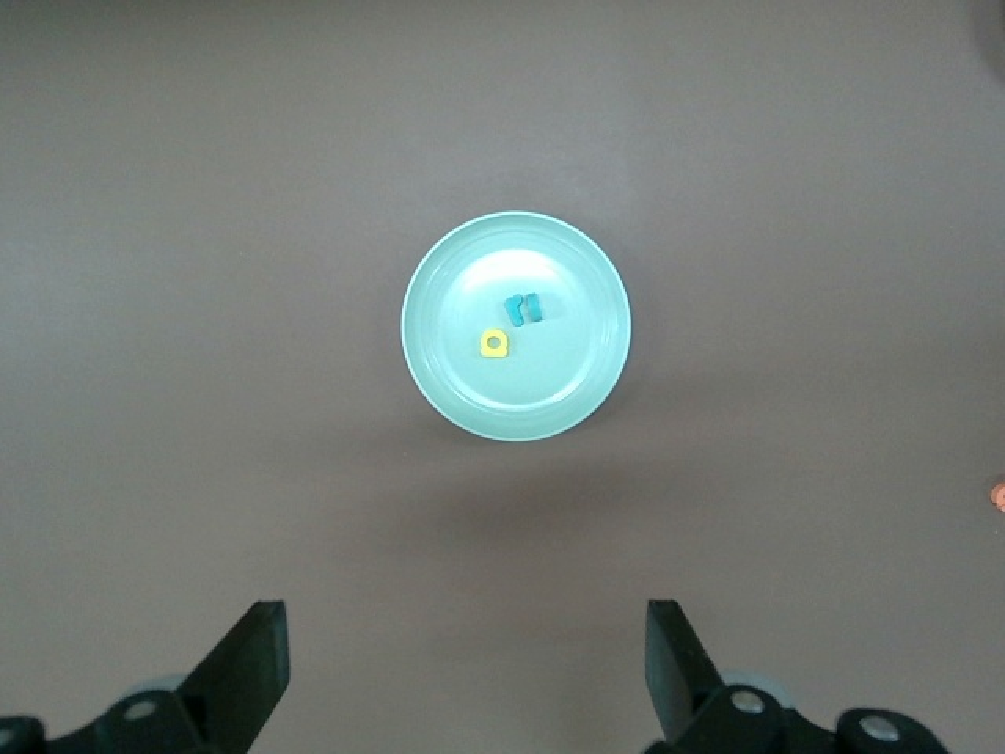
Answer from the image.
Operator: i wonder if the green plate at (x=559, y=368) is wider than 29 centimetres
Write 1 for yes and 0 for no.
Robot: 0
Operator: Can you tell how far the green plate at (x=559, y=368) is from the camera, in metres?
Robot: Its depth is about 0.548 metres.
